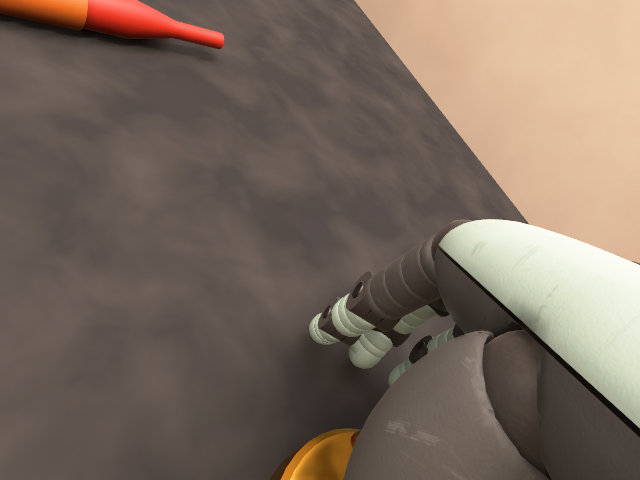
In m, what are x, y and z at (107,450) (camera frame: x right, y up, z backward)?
(-0.064, -0.063, -0.142)

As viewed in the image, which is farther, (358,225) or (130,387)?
(358,225)

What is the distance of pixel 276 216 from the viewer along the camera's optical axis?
0.25 m

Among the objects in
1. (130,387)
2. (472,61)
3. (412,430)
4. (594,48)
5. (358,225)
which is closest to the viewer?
(412,430)

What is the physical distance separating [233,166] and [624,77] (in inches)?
42.73

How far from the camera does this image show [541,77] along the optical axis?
114.3cm

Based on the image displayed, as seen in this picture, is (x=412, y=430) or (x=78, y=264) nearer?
(x=412, y=430)

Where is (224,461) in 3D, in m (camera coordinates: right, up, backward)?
(-0.032, -0.075, -0.159)

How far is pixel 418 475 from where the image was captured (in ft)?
0.24

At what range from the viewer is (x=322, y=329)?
0.18 m

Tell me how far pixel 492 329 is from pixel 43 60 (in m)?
0.24

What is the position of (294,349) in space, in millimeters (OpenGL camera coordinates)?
(-11, -47, -204)

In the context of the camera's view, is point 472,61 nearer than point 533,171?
No

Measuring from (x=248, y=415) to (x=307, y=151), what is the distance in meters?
0.18

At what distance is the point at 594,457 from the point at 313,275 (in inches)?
7.42

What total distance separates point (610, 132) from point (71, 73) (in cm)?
113.0

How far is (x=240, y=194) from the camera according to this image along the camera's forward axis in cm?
24.6

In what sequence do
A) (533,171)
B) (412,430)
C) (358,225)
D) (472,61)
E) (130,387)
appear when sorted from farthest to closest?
(472,61), (533,171), (358,225), (130,387), (412,430)

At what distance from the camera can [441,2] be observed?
4.323 feet

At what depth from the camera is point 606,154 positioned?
105.6 centimetres

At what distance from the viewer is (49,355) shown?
14.9 centimetres

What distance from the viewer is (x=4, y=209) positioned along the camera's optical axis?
0.17 metres

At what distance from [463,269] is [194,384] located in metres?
0.11
